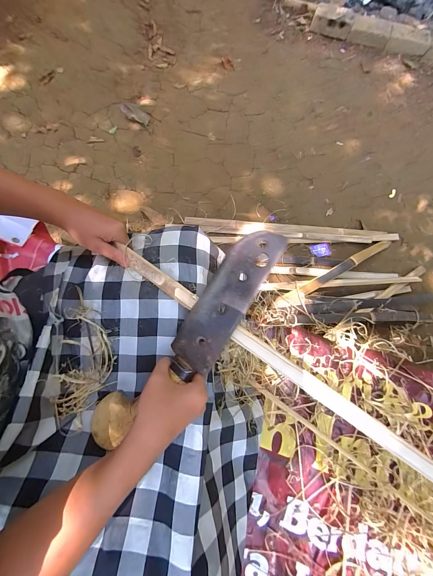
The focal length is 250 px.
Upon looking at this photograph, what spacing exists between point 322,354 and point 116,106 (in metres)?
1.463

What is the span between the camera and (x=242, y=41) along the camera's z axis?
1321mm

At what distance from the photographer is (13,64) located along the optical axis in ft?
4.006

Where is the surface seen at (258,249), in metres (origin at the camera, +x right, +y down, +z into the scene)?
(0.057, -0.053, 0.342)

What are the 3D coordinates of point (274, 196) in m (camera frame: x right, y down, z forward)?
(0.267, -0.424, 1.142)

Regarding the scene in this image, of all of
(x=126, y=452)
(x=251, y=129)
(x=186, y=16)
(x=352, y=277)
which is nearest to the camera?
(x=126, y=452)

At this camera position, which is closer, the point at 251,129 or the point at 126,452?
the point at 126,452

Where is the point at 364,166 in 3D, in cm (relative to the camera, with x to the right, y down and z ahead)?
(71.5, -59.2, 120.2)

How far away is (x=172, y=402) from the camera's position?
297 mm

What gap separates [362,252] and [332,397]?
0.883m

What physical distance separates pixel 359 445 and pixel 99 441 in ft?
1.631

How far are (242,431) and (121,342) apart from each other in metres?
0.276

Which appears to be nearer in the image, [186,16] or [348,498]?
[348,498]

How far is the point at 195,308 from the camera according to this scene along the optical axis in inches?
14.08

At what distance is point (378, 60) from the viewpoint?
129.4cm

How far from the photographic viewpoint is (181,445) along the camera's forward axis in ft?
1.142

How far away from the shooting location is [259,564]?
47.6 centimetres

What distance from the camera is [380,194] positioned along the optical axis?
1.165 m

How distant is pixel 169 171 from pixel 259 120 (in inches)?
21.15

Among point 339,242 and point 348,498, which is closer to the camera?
point 348,498

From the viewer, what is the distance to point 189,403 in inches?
12.02

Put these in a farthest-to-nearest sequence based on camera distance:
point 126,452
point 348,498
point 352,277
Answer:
point 352,277, point 348,498, point 126,452

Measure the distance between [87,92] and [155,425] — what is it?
1655mm
